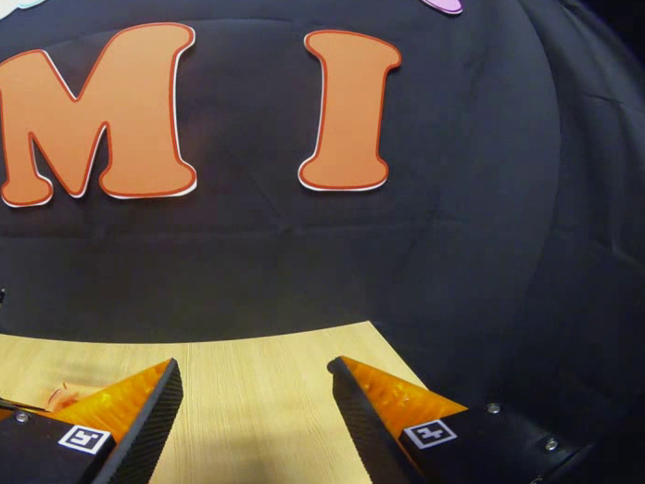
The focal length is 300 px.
Give me the direct distance from the surface at (268, 380) to the surface at (409, 182). Roughly is fine.
=> about 487 mm
Can you estimate how far the surface at (388, 366) is from the surface at (388, 292)? Roughly is fine.
=> about 185 mm
is the surface at (388, 292) closer than 1000 mm to the camera
Reply YES or NO.
=> YES
I'd like the distance from the camera to the surface at (184, 342). Roughly is fine.
=> about 560 mm
Need to know the nearer one: the surface at (388, 366) or the surface at (82, 296).
=> the surface at (82, 296)
What distance separates the surface at (74, 118) from the camera? Roughly is fine.
=> about 280 mm
